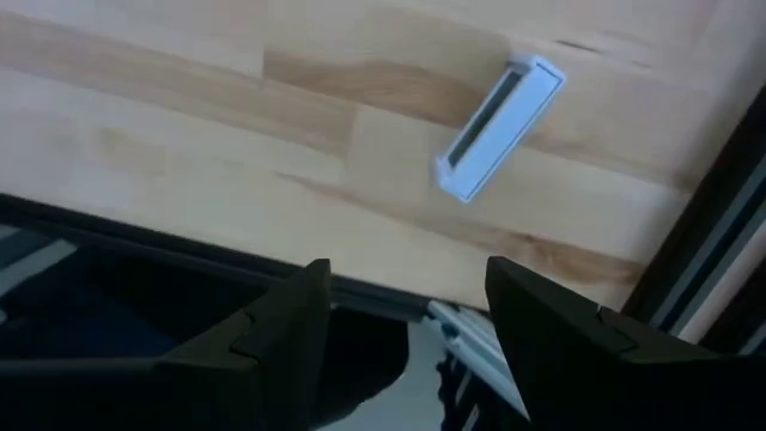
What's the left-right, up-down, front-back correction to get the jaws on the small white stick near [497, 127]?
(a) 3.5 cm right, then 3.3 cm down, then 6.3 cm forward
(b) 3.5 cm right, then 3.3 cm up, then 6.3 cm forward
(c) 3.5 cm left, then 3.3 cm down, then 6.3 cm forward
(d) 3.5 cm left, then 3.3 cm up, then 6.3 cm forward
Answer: b
